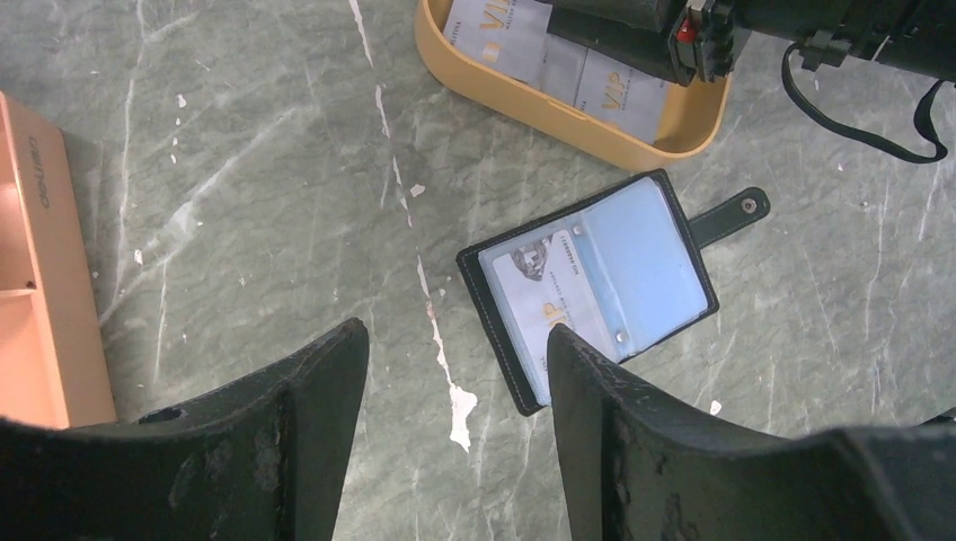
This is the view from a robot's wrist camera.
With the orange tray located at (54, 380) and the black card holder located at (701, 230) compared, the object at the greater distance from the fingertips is the black card holder.
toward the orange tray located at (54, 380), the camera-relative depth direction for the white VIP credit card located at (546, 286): closer
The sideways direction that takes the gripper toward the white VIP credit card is right.
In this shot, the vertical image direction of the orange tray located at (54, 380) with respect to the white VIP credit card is down.
